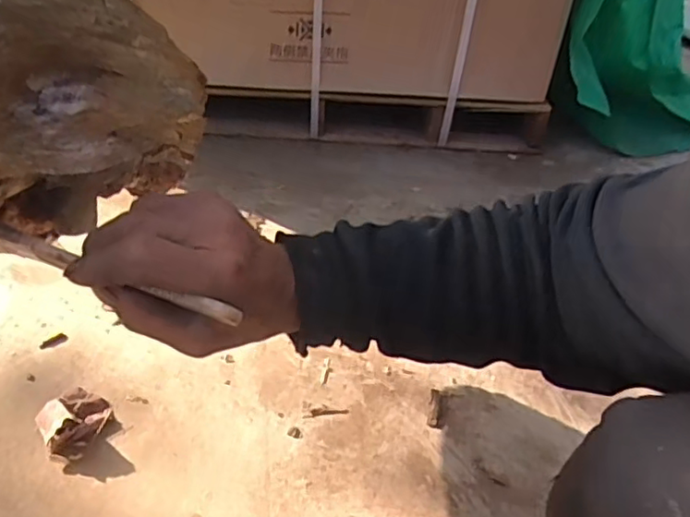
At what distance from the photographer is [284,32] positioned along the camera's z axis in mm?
1353

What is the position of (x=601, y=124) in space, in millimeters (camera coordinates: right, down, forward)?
(598, -316, 1508)

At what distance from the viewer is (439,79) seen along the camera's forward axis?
142.0 centimetres

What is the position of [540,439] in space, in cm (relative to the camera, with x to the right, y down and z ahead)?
(23.7, 22.2, 77.7)

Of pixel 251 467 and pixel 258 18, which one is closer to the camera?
pixel 251 467

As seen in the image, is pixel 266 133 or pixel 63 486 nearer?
pixel 63 486

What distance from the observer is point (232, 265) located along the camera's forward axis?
305 mm

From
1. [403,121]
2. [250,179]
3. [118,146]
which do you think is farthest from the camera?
[403,121]

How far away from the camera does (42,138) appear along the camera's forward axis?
32.2cm

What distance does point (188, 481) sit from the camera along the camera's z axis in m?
0.685

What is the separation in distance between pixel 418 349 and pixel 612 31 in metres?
1.227

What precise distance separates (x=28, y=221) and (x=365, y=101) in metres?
1.137

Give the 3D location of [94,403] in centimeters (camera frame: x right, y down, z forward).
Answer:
(-32.1, 18.7, 75.1)

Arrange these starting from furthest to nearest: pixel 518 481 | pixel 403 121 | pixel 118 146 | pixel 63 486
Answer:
pixel 403 121
pixel 518 481
pixel 63 486
pixel 118 146

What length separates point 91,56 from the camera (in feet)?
1.103

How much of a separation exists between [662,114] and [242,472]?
4.494 ft

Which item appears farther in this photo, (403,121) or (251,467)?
(403,121)

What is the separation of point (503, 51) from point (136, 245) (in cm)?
131.2

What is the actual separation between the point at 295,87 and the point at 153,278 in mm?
1201

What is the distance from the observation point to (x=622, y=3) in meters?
1.340

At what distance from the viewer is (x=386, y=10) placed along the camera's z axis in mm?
1359

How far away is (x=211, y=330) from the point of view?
0.326 meters

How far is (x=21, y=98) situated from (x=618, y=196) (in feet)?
1.093
